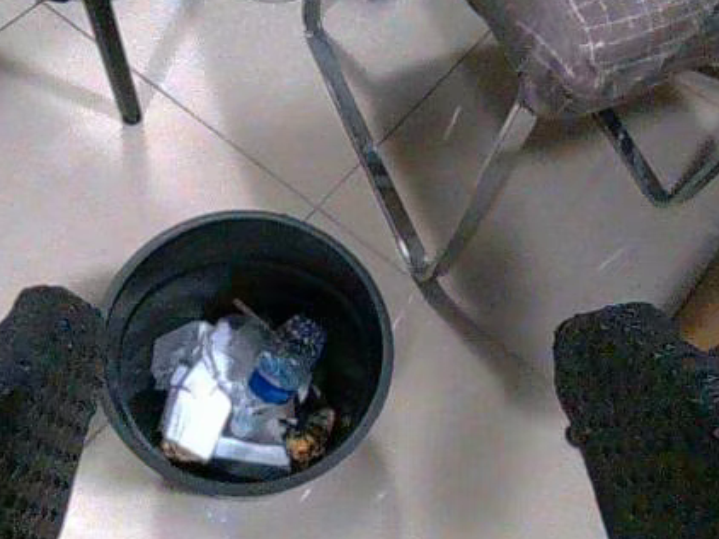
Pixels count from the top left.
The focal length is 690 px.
**Question:** Check if the point at column 118, row 217 is closer to camera than the point at column 510, row 145. Answer yes or no.
**Answer:** No

**Question:** Tell me how far into the scene the point at column 167, row 311 sits, measured from the camera.
**Answer:** 66.6 cm

**Question:** what is distance of the point at column 143, row 393 to the camera
**Answer:** 67.2 cm

**Question:** Would the point at column 667, row 191 be farther from the viewpoint than the point at column 184, row 377? Answer yes or no.
**Answer:** Yes

**Question:** what is distance of the point at column 201, row 258 to the camera
**Answer:** 62.8 cm

